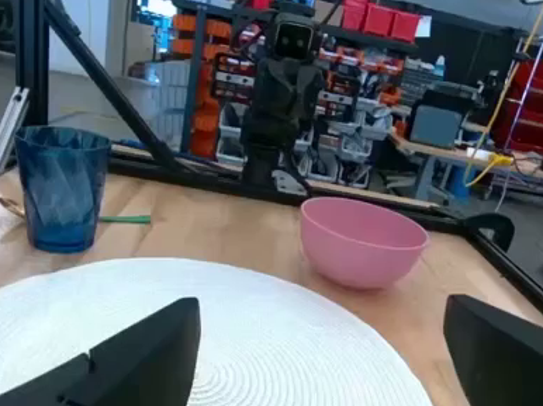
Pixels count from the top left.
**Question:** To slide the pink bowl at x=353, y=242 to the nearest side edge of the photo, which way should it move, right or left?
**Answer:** right

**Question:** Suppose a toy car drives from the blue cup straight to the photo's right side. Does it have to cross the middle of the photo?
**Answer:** yes

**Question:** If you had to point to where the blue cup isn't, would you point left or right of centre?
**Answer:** right

